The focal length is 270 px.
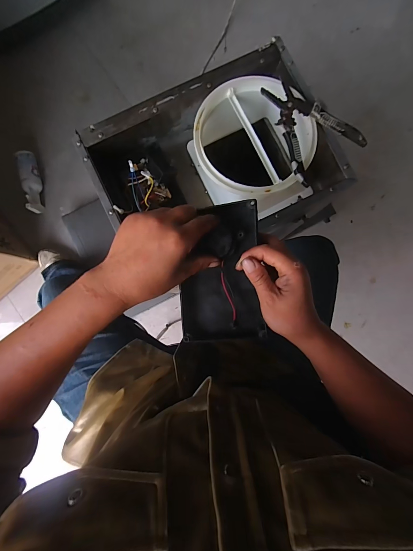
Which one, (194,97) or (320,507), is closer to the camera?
(320,507)

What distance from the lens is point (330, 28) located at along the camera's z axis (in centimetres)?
117.9

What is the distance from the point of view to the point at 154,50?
1.152 metres

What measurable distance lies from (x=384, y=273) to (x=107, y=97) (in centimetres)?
129.5

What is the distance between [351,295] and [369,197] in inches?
14.69

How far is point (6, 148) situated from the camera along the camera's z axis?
53.75 inches

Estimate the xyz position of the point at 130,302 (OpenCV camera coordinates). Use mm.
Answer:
(-72, 25, 260)

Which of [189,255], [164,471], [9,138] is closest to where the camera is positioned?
[164,471]

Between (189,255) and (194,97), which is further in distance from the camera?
(194,97)

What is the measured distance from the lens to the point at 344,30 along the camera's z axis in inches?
46.00

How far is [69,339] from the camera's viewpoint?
24.9 cm

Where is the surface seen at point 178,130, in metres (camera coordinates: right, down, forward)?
(-0.055, -0.286, 0.542)

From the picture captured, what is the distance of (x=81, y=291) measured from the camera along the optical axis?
0.830 feet

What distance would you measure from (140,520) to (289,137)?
0.479 metres

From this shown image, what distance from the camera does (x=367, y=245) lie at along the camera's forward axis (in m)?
1.030

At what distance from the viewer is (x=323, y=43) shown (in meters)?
1.151

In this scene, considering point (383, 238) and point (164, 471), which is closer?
point (164, 471)

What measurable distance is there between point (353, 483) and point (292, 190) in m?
0.474

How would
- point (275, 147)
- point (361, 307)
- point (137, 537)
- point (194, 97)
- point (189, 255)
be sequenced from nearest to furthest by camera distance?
point (137, 537) < point (189, 255) < point (194, 97) < point (275, 147) < point (361, 307)

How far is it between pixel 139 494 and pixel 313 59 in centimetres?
151.2

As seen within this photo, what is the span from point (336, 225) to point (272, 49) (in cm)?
70.2

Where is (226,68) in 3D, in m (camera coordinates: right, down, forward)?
(0.035, -0.362, 0.480)

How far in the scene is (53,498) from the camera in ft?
0.587
